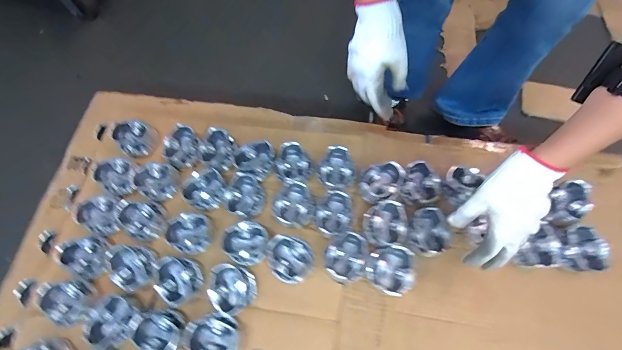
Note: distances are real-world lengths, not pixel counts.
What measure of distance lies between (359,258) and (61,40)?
1220 millimetres

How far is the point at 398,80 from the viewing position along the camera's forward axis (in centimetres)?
47.0

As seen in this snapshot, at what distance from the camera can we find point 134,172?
0.580m

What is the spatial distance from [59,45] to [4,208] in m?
0.728

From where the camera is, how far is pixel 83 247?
558 millimetres

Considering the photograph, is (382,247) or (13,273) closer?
(382,247)

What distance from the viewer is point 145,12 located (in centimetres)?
130.7

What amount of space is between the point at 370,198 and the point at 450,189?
0.143 meters

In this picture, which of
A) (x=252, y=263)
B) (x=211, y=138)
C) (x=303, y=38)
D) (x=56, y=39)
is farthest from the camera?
(x=303, y=38)

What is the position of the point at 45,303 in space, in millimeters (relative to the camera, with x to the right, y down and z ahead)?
(-424, 204, 514)

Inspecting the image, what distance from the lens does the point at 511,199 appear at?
0.394m

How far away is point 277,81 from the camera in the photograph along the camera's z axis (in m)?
1.785

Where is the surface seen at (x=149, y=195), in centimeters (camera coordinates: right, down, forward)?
(-29.9, 3.7, 59.7)

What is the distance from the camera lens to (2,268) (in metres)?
1.445

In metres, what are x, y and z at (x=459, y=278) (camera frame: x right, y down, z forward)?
(0.254, 0.177, 0.549)

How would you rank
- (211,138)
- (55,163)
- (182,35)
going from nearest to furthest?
(211,138) < (55,163) < (182,35)

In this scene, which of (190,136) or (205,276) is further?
(190,136)

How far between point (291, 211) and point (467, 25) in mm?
963

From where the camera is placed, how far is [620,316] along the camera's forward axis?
0.550 m

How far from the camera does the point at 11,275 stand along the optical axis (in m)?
0.637

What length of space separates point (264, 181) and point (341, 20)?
1.496 metres

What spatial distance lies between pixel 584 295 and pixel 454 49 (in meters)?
0.877

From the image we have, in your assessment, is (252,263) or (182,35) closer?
(252,263)
